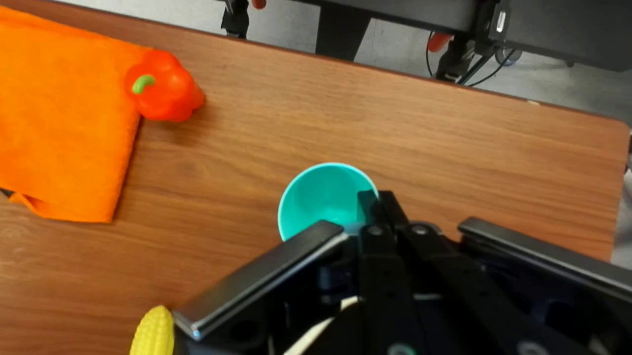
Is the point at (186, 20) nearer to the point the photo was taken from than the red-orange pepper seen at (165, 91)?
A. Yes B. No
B
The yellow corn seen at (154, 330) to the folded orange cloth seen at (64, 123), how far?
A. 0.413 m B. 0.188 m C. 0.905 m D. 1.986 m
B
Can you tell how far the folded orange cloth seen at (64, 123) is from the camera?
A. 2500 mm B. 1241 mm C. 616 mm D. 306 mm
D
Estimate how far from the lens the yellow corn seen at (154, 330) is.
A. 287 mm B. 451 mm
A
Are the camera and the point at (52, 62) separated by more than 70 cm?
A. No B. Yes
A
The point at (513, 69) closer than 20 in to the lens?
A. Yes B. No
B
